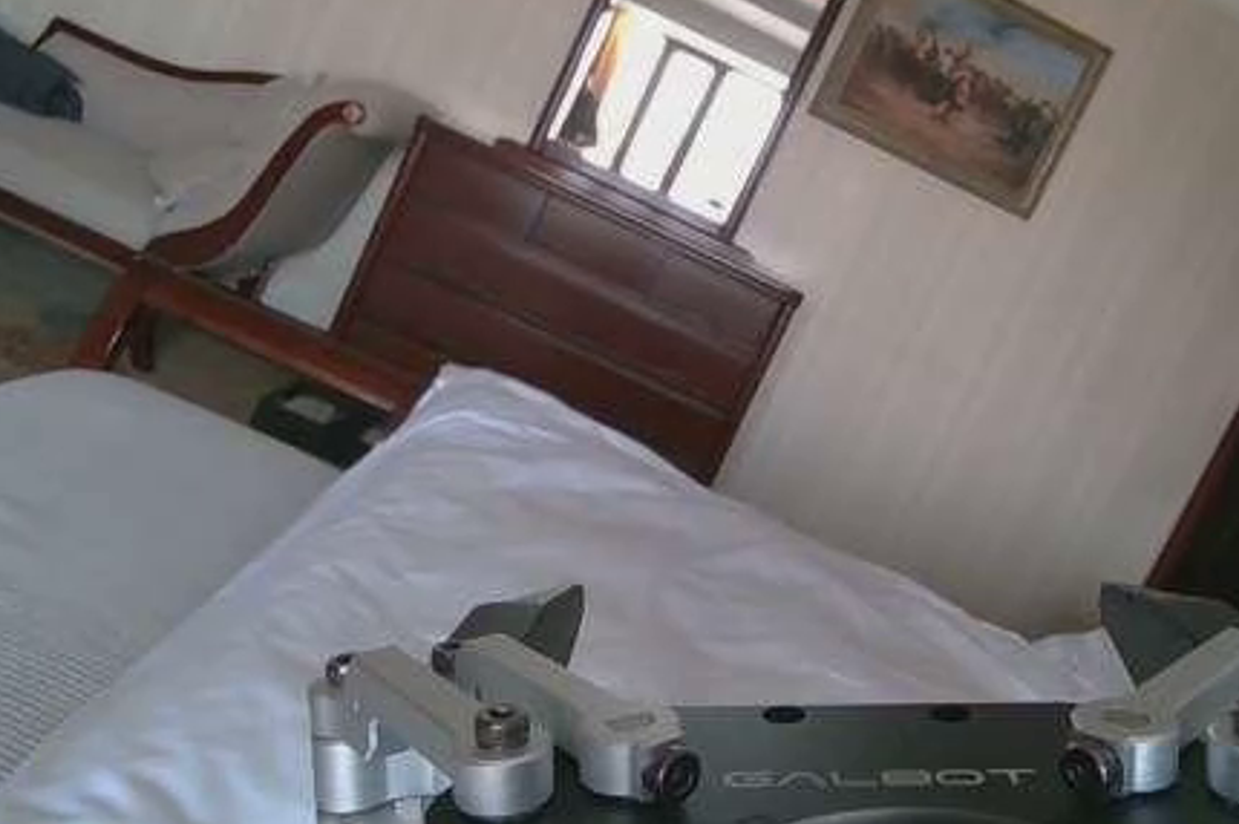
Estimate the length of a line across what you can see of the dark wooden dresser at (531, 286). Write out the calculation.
Real size ≈ 109.0 cm
Opposite edges: (377, 221), (757, 382)
Size in the image = √((757 - 377)² + (382 - 221)²) = 413 px
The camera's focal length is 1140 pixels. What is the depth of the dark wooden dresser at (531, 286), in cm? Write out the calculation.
Depth = focal length × real size / size in the image = 1140 × 109.0 / 413 = 300.9 cm
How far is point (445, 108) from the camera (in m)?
3.357
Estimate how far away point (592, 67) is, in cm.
333.6
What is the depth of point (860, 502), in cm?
362.1
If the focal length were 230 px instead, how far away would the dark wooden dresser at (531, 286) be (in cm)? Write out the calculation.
Depth = focal length × real size / size in the image = 230 × 109.0 / 413 = 60.7 cm
